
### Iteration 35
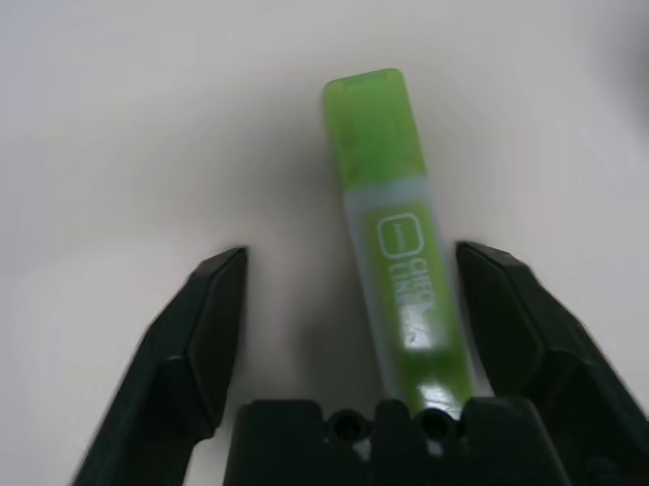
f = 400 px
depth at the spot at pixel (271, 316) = 4.8 in.
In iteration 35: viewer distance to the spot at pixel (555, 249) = 4.7 in.

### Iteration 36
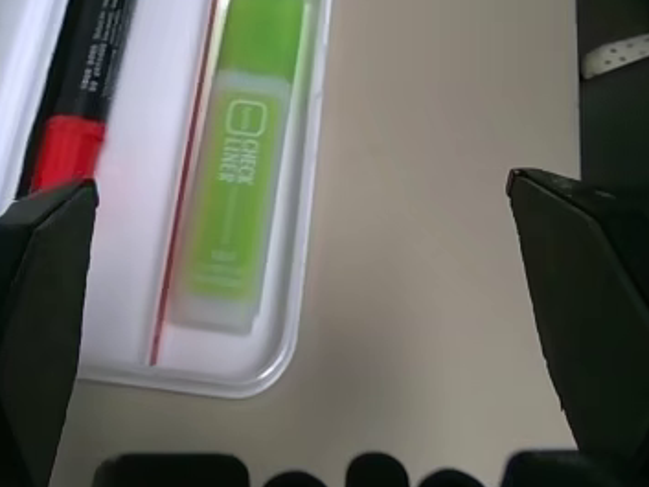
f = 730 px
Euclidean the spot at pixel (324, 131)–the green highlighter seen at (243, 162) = 1.3 in.
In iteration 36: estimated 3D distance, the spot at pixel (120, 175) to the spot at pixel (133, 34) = 2.1 in.

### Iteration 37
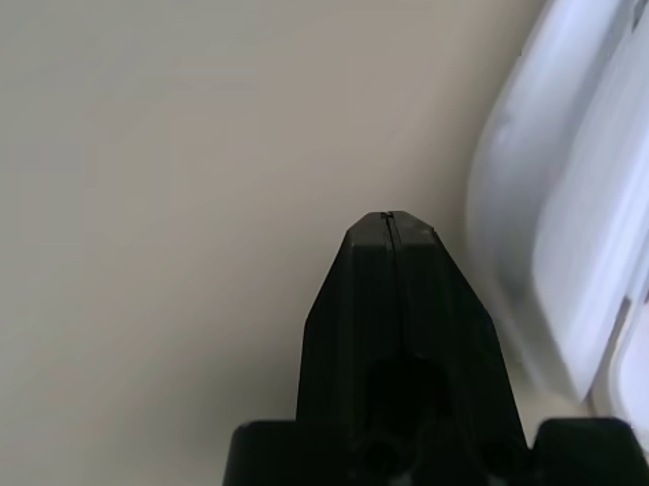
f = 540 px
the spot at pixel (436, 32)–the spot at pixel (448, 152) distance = 2.0 in.
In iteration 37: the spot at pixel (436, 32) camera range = 7.2 in.
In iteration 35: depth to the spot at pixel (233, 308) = 4.3 in.
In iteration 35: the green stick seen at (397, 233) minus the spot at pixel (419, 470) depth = 2.2 in.
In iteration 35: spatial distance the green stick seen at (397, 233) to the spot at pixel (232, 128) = 2.5 in.
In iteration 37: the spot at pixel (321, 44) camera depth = 7.4 in.
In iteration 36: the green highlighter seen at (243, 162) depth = 8.4 in.
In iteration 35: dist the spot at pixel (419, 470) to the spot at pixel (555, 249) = 3.5 in.
